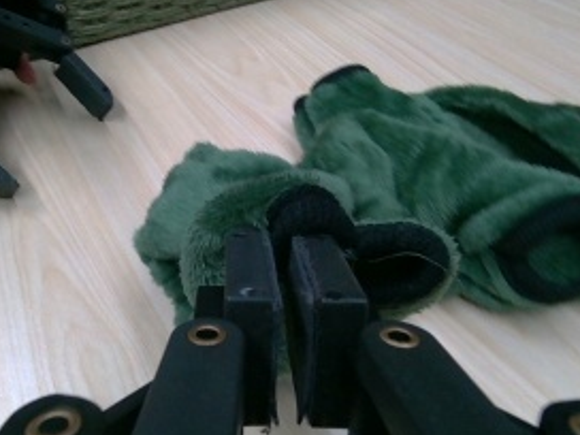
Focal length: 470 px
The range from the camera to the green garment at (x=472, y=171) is 0.204m.
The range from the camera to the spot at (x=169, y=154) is 0.275m.
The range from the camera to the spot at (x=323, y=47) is 0.362m.
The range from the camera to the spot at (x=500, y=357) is 0.208m.
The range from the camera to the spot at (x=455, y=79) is 0.342m.
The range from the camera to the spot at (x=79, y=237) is 0.231m.
